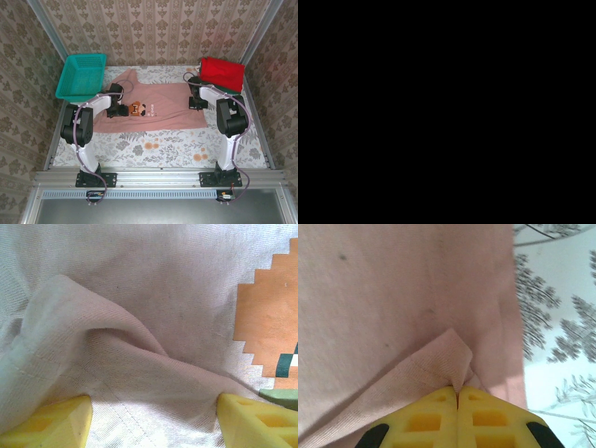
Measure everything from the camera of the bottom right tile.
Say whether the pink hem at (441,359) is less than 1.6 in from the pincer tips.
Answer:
Yes.
